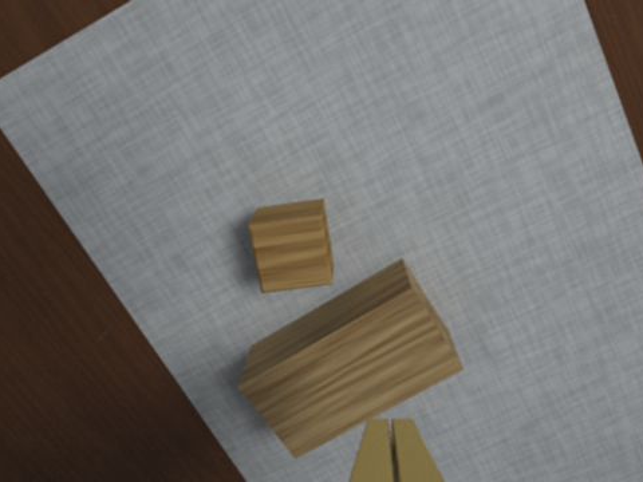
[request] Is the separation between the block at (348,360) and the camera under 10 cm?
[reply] nope
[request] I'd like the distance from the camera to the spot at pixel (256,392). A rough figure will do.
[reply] 24 cm
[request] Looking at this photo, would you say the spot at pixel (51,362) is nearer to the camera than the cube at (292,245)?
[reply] nope
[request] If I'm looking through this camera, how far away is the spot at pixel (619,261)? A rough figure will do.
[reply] 25 cm
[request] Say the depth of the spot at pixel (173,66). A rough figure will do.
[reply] 23 cm
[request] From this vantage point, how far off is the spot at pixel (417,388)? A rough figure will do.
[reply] 23 cm
